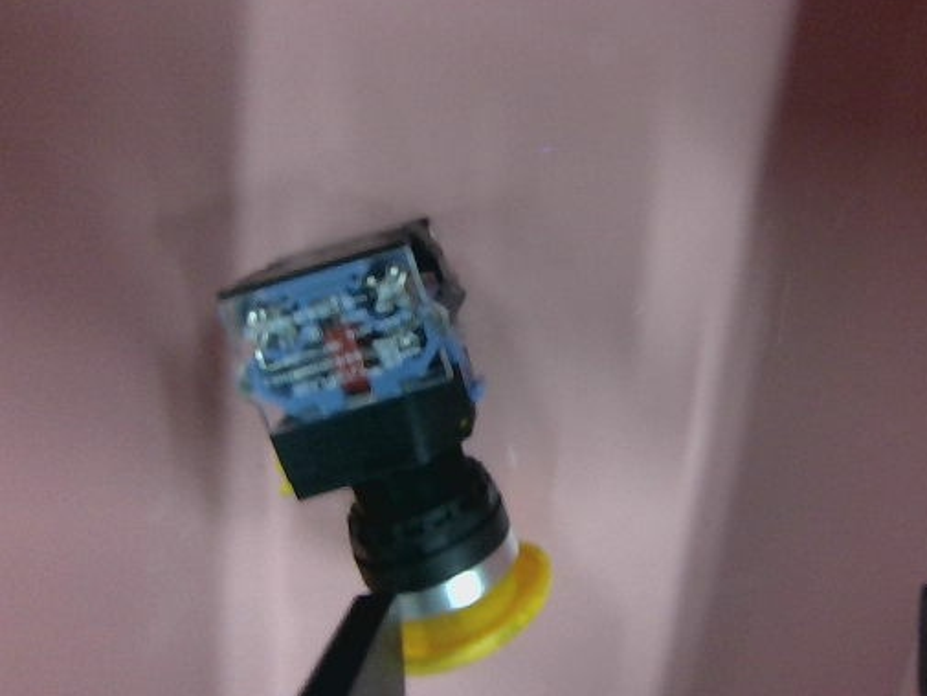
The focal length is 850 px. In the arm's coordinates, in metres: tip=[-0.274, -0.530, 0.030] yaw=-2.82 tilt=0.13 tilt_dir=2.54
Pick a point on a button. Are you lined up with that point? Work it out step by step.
Button: at (366, 392)
Spot straight below the gripper: (635, 537)
Error right in the image ≈ -0.048 m
Error up in the image ≈ 0.048 m
Image right, in the arm's axes = (cos(yaw), sin(yaw)) = (cos(-2.82), sin(-2.82)) = (-0.949, -0.316)
Image up, in the arm's axes = (-sin(yaw), cos(yaw)) = (0.316, -0.949)
Move = error right × image right + error up × image up = -0.048 × (-0.949, -0.316) + 0.048 × (0.316, -0.949) = (0.061, -0.030) m
Target = tip + move = (-0.274, -0.530) + (0.061, -0.030) = (-0.213, -0.560) m
Length of the move = √(0.061² + (-0.030)²) = 0.068 m
Lined up (within 0.02 m)? 0.068 ≥ 0.02, so no
